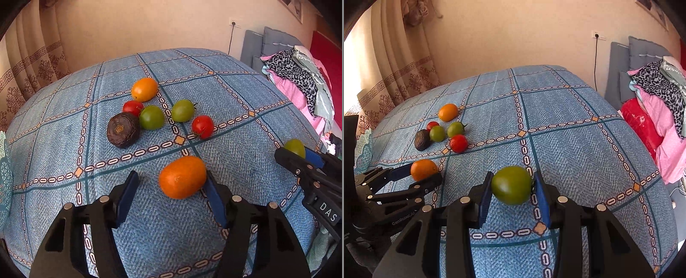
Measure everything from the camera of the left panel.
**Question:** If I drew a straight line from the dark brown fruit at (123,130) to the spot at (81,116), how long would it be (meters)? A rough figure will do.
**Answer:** 0.11 m

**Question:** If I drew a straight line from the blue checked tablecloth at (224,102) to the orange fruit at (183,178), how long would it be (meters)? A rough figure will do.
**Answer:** 0.15 m

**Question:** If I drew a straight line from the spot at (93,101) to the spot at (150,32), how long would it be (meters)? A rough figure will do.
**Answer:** 0.93 m

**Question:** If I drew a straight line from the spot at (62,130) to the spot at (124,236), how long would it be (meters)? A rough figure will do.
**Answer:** 0.18 m

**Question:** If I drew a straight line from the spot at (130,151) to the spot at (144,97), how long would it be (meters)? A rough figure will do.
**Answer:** 0.09 m

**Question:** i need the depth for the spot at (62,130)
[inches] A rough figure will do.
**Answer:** 6 in

